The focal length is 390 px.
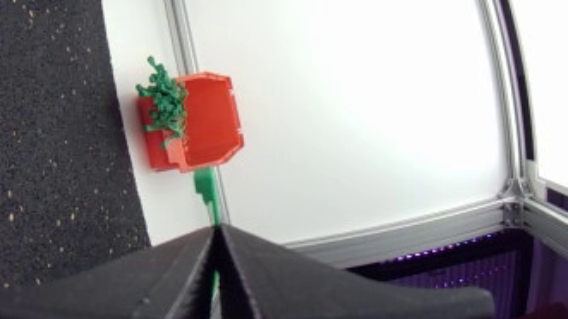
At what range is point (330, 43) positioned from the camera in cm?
85.3

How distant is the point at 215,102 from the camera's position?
75.5cm

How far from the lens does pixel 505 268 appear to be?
8.697 ft

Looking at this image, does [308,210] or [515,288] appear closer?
[308,210]

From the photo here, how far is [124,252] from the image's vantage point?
0.445m

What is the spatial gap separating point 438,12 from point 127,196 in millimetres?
780

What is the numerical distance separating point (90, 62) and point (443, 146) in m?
0.778

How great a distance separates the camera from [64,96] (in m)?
0.365

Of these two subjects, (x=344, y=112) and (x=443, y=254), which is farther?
(x=443, y=254)

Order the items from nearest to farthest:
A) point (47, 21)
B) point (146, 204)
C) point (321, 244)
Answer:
1. point (47, 21)
2. point (146, 204)
3. point (321, 244)

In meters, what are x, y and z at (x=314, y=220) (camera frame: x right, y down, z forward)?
(0.076, 0.145, 0.924)

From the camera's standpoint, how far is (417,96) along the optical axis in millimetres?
865

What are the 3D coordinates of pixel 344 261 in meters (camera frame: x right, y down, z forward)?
(0.147, 0.241, 0.895)

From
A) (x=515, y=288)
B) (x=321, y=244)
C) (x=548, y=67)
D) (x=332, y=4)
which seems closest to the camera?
(x=548, y=67)

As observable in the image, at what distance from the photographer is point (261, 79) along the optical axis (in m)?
0.873

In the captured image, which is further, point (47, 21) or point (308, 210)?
point (308, 210)

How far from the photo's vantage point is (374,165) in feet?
2.942

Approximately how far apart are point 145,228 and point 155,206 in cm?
7.8

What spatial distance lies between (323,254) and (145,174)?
0.488 meters

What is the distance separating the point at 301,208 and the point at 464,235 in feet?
1.361

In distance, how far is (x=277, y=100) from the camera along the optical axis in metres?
0.880

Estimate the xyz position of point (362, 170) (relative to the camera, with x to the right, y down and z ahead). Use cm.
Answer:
(18.5, 2.7, 89.9)

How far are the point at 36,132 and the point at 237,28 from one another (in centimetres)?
62.4
